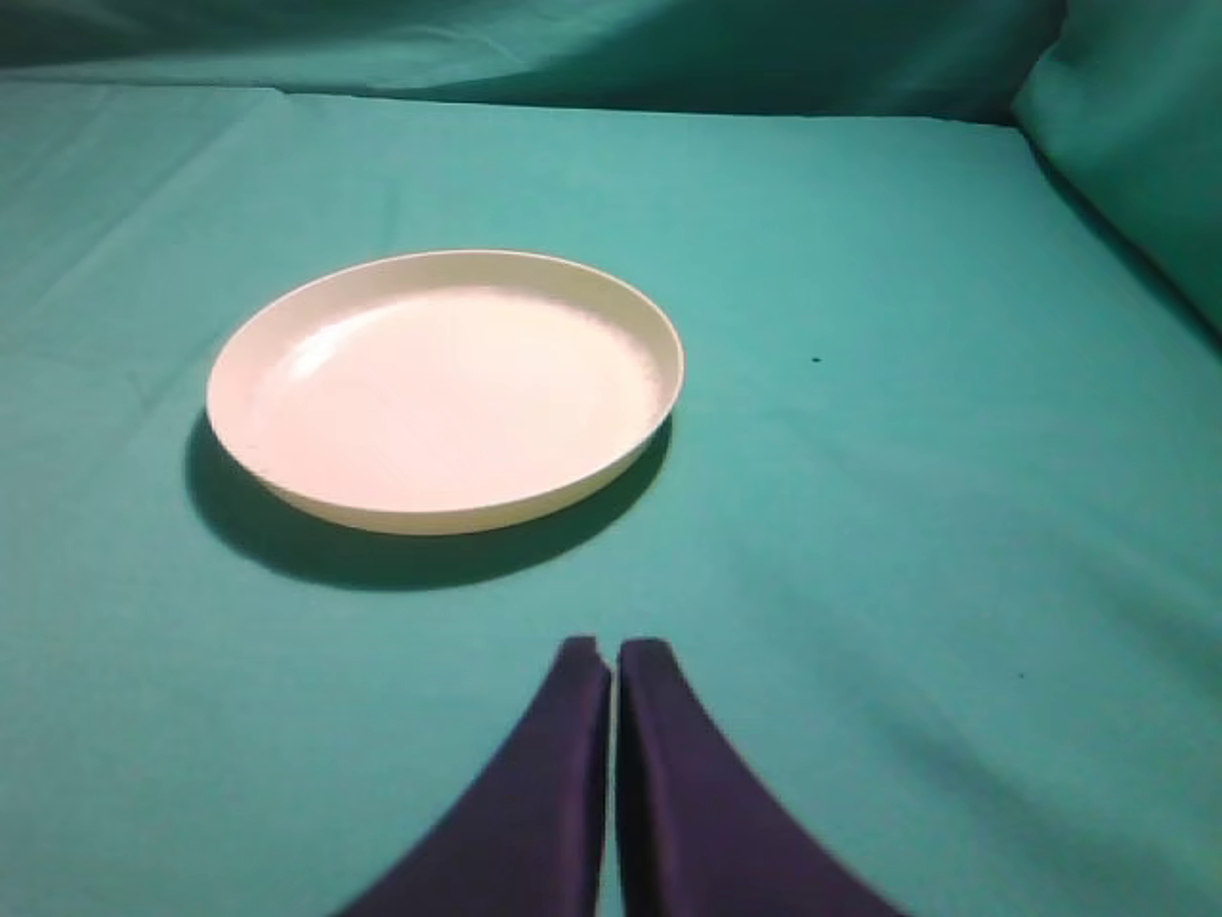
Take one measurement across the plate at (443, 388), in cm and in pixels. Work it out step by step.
Actual size ≈ 17.4 cm
Edges: (207, 393), (678, 393)
Size in pixels = 678 - 207 = 471 px
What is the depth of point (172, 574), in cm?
30.3
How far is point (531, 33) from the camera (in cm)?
66.1
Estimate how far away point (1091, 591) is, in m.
0.304
